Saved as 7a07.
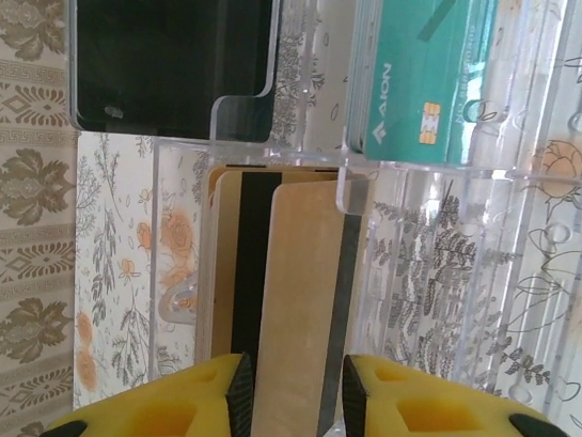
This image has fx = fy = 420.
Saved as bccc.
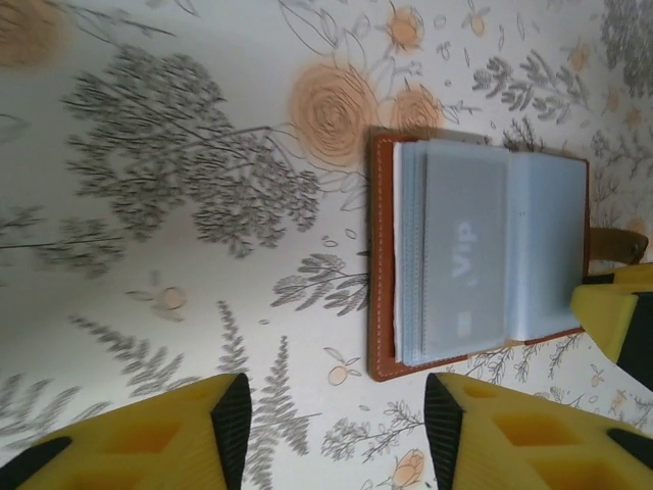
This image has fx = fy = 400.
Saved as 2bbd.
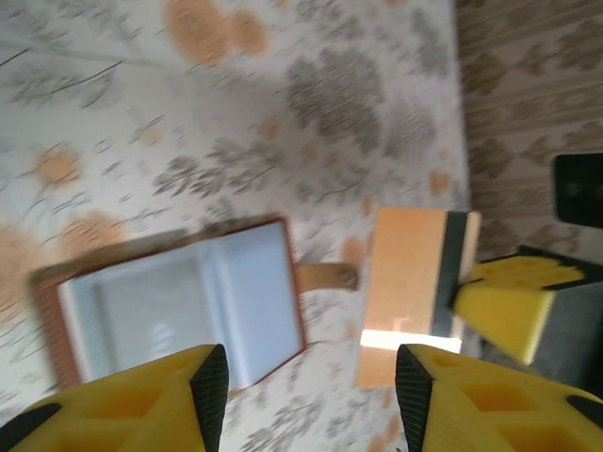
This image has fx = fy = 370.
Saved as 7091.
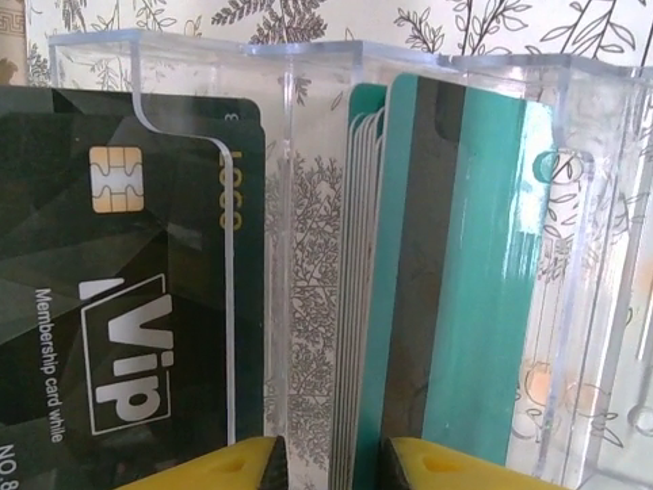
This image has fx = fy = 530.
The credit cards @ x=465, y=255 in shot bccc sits 18.1 centimeters from the camera.
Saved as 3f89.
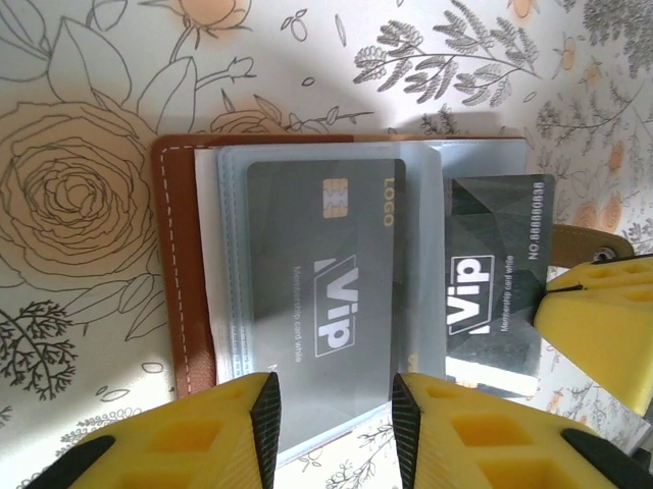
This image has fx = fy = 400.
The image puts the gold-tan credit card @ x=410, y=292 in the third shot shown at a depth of 16.8 centimeters.
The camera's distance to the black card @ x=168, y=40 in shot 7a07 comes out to 10.1 centimeters.
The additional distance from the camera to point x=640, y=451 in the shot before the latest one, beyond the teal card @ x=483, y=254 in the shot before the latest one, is 3.3 centimeters.
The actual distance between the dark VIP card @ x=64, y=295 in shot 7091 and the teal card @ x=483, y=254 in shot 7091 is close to 7.5 centimeters.
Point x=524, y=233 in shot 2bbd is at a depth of 60.7 centimeters.
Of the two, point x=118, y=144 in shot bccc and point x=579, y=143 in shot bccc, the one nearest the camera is point x=118, y=144 in shot bccc.
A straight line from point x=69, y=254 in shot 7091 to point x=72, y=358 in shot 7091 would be 1.9 centimeters long.
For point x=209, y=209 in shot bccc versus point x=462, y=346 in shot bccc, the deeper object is point x=462, y=346 in shot bccc.
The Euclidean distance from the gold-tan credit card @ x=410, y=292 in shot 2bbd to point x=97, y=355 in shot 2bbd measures 14.6 centimeters.
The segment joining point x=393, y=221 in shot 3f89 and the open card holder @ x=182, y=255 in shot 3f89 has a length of 6.4 centimeters.
